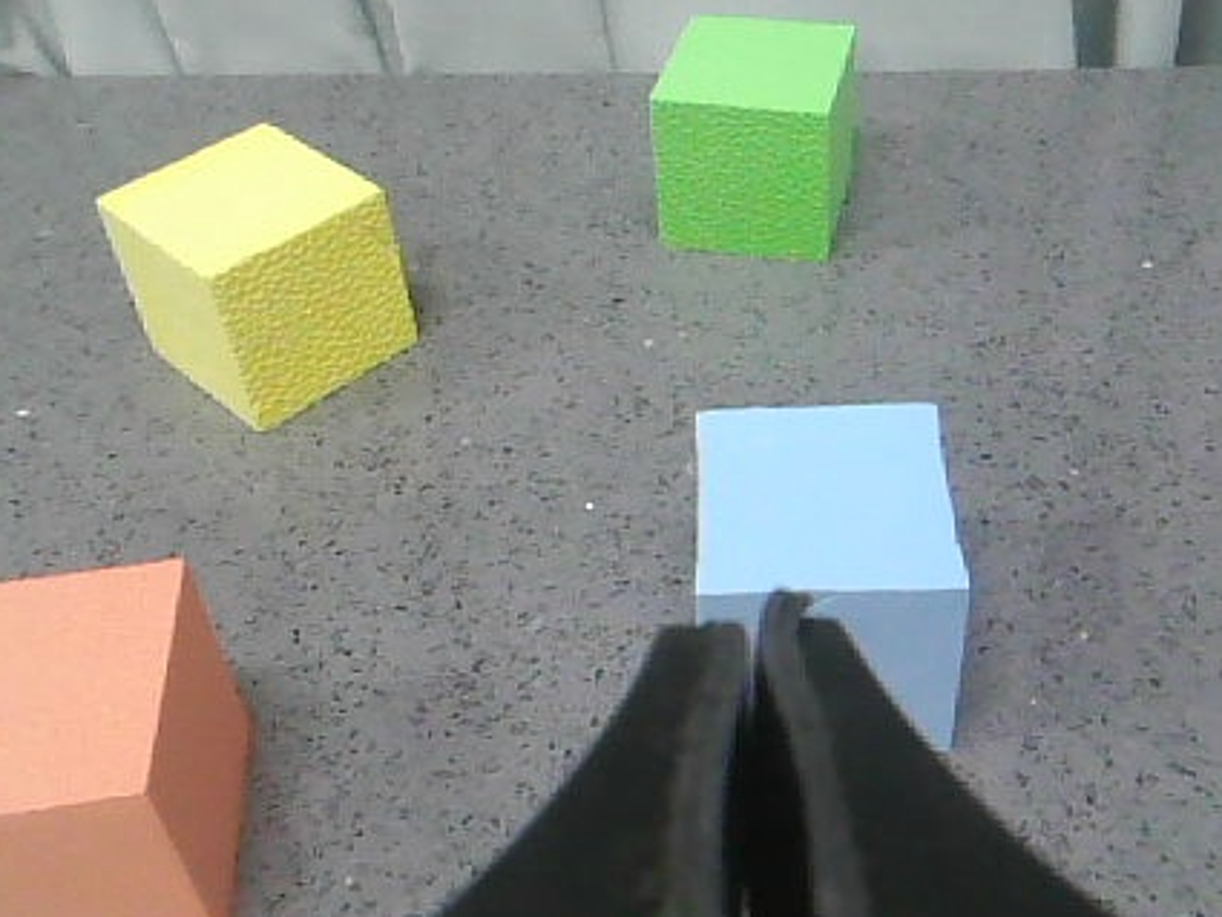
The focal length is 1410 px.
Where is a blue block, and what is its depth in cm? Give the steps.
Location: (823, 501)
Endpoints: (697, 576), (967, 576)
Apparent size = 967 - 697 = 270 px
Actual size ≈ 5.8 cm
Distance = focal length × actual size / apparent size = 1410 × 5.8 / 270 = 30.3 cm
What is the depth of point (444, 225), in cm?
51.4
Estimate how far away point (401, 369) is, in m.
0.45
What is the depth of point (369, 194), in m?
0.42
